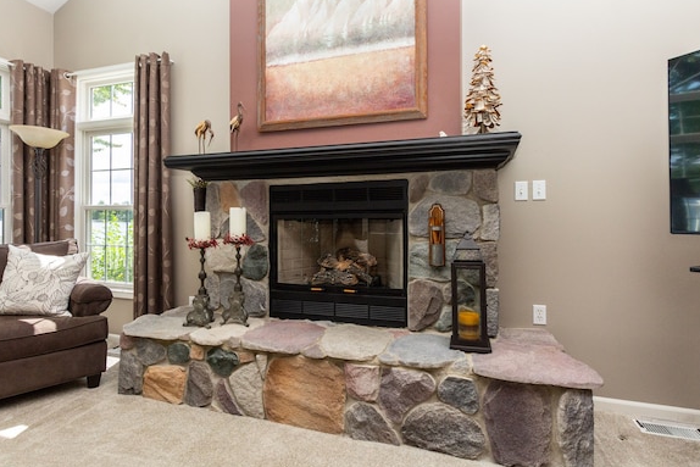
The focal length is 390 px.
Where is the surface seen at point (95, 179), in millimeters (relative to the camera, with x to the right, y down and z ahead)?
(-2345, -497, 3603)

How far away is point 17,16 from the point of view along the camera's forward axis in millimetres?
3334

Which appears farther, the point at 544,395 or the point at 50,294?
the point at 50,294

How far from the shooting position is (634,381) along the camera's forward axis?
7.24 ft

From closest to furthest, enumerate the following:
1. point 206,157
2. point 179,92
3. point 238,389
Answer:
point 238,389 → point 206,157 → point 179,92

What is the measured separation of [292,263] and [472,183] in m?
1.29

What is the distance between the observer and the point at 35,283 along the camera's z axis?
94.6 inches

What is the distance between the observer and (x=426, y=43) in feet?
8.02

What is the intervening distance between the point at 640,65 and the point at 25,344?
3678 millimetres

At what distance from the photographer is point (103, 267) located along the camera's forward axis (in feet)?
11.9

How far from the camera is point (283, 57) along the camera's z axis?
2.76 m

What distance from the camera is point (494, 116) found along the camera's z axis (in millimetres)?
2179

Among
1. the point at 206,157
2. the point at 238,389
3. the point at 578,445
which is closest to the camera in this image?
the point at 578,445

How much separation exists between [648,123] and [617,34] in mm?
520

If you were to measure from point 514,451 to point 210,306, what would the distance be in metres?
1.87

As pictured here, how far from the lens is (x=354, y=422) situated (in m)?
1.92

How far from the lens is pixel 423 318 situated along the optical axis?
2.32m

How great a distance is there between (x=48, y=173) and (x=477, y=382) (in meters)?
3.84

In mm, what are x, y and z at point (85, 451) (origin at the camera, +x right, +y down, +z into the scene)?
(-1175, 970, 1766)

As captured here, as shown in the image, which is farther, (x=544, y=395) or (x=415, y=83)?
(x=415, y=83)

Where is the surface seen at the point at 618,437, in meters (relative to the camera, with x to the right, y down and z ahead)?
(1.30, 0.99, 1.94)

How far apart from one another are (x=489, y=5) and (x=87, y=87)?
3.48 meters

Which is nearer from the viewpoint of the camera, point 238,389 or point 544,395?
point 544,395
